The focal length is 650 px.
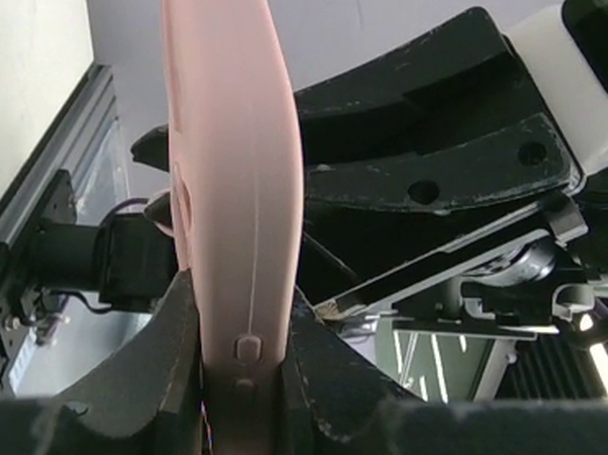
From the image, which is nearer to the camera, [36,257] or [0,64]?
[0,64]

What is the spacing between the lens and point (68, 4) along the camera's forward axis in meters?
0.629

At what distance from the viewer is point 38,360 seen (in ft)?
2.019

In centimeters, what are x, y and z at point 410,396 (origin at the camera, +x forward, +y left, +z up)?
(7.9, -1.3, -2.0)

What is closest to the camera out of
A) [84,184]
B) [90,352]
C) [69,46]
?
[69,46]

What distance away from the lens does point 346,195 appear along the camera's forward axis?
0.198 metres

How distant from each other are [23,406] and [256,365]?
0.191 feet

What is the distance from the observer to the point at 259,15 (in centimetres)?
8.4

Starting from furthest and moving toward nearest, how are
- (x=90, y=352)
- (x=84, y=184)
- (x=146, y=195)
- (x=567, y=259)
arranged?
(x=146, y=195), (x=90, y=352), (x=84, y=184), (x=567, y=259)

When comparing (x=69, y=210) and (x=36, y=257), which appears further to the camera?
(x=69, y=210)

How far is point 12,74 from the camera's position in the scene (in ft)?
1.694

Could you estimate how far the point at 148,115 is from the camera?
0.833 meters

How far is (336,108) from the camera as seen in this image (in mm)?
212

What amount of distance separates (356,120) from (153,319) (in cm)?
12.6

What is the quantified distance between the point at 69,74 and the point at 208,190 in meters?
0.645

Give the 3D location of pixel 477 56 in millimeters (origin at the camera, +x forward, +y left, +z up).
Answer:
(215, -57, 57)

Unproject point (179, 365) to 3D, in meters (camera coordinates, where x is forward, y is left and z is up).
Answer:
(0.089, 0.017, -0.019)

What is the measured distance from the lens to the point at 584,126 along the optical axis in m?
0.215

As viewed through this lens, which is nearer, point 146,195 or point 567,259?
point 567,259

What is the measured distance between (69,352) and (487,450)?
0.743 m

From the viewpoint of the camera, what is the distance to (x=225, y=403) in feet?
0.313

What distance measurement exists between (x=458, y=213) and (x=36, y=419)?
190mm

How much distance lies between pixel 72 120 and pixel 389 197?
553 mm
